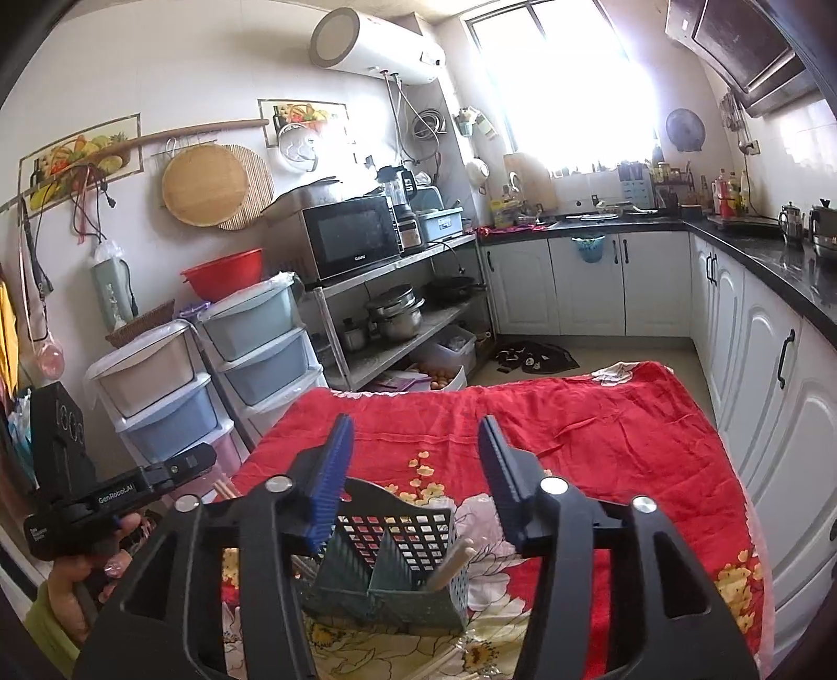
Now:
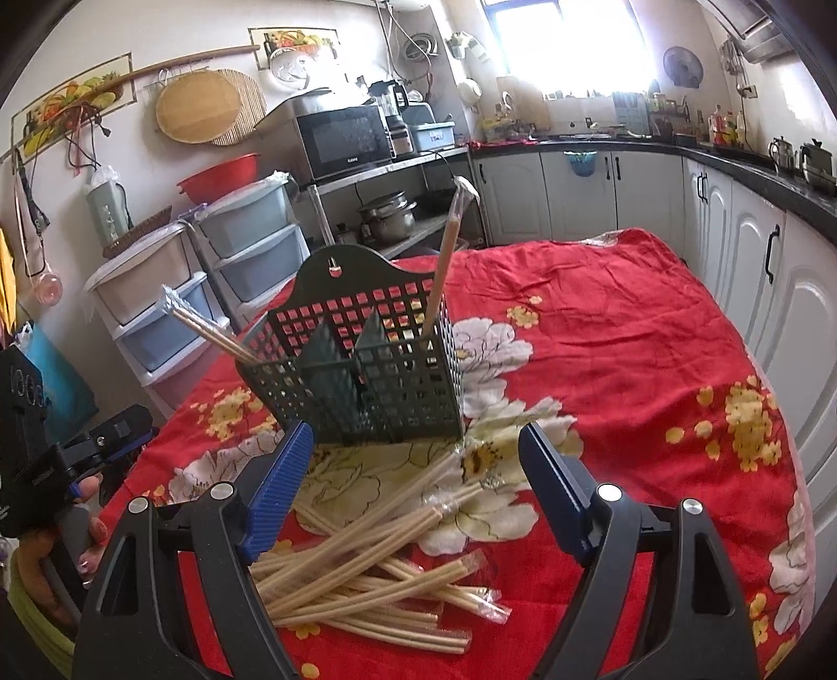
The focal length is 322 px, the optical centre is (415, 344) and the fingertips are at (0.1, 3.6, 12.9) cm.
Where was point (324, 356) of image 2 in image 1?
[339, 572]
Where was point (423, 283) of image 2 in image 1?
[435, 517]
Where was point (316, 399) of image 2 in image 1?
[331, 603]
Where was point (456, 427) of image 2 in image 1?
[459, 624]
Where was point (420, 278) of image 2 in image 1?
[431, 513]
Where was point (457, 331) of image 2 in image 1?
[465, 513]
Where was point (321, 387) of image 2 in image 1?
[336, 600]
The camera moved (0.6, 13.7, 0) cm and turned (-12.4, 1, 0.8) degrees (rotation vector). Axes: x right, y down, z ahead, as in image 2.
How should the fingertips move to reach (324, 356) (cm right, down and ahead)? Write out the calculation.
In image 1: (339, 572)
Lens distortion: too large to triangulate
Depth by eye ≈ 26.8 cm
Right of the camera ≈ -7.8 cm
Down from the camera ≈ 1.0 cm
Offset = (right, down, depth) - fingertips = (-7.8, 1.0, 26.8) - (0.1, 3.6, 12.9) = (-7.9, -2.6, 13.9) cm
Between the fingers? no
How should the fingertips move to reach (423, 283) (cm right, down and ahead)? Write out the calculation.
In image 1: (435, 517)
Lens distortion: too large to triangulate
Depth by eye ≈ 26.4 cm
Right of the camera = (x - centre x) * depth / focal length = (423 - 415) * 26.4 / 322 = 0.7 cm
Down from the camera = (y - centre y) * depth / focal length = (283 - 344) * 26.4 / 322 = -5.0 cm
Offset = (right, down, depth) - fingertips = (0.7, -5.0, 26.4) - (0.1, 3.6, 12.9) = (0.6, -8.6, 13.5) cm
Between the fingers? no
